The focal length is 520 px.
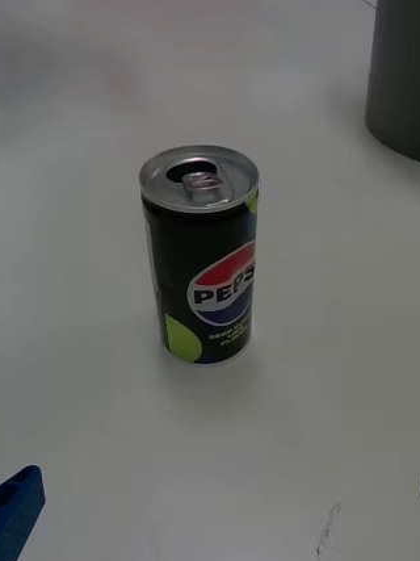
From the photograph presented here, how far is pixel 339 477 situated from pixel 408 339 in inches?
3.96

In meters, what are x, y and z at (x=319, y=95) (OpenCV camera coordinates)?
(0.109, -0.182, 0.524)

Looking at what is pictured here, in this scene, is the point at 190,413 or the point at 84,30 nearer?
the point at 190,413

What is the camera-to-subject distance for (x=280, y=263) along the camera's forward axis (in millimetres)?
337

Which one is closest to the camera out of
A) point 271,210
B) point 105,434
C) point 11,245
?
point 105,434

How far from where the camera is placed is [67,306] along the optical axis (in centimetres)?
30.6

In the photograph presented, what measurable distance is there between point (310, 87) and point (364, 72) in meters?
0.07

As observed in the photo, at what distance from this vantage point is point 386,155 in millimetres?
439

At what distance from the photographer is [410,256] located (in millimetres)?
343

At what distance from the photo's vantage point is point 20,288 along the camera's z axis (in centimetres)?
31.7

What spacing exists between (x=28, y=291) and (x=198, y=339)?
0.394ft

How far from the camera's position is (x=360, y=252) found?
0.35 metres

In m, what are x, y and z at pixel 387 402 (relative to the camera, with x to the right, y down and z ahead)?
(0.091, 0.063, 0.257)

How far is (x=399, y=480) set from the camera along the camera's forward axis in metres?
0.23

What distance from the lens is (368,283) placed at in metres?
0.32

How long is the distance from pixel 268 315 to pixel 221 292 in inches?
2.73

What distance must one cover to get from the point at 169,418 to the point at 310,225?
0.18 m

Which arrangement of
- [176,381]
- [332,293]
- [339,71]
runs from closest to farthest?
[176,381]
[332,293]
[339,71]

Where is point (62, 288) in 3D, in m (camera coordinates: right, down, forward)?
(-0.089, 0.005, 0.318)

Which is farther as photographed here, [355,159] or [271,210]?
[355,159]

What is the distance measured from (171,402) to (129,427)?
2.4cm

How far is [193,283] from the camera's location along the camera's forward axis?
235 mm

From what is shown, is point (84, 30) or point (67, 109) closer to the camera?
point (67, 109)
